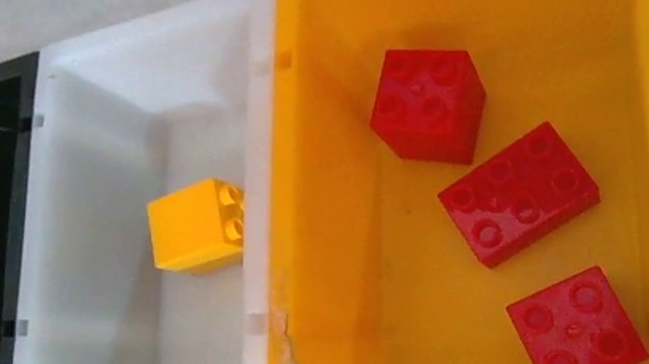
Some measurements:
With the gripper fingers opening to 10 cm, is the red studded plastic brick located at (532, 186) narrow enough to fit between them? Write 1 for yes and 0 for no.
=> 1
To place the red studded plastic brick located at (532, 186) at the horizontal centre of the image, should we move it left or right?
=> left
